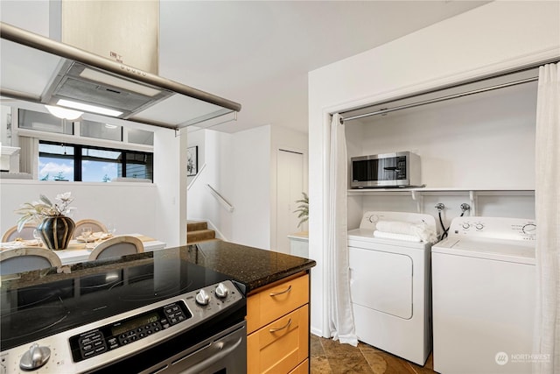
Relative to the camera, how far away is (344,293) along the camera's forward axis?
2.29 metres

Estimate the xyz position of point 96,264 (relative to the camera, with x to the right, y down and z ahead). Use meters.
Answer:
(-0.93, 0.40, 1.33)

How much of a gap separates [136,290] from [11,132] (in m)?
5.95

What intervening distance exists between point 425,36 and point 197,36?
63.9 inches

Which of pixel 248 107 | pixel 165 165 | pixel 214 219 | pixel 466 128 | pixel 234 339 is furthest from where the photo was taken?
pixel 214 219

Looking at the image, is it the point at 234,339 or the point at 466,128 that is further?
the point at 466,128

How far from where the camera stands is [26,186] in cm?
370

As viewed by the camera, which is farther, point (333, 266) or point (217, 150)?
point (217, 150)

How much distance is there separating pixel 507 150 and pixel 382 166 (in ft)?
3.48

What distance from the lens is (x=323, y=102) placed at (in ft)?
7.83

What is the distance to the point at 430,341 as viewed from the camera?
211cm

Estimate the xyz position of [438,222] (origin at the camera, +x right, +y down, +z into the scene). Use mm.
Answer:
(1566, 345, 2578)

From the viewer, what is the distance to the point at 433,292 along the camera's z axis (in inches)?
75.4

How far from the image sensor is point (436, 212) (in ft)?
8.56

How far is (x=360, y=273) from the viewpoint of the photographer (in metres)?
2.28

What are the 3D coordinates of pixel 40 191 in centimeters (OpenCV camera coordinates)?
(-347, 6, 379)

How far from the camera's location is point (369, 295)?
2.22 m

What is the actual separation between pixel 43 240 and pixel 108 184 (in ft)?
7.80

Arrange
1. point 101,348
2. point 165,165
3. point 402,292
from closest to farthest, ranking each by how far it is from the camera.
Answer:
point 101,348, point 402,292, point 165,165

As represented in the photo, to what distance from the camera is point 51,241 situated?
221 centimetres

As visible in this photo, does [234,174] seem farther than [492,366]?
Yes

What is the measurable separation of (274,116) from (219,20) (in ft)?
7.23

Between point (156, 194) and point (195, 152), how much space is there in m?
1.79
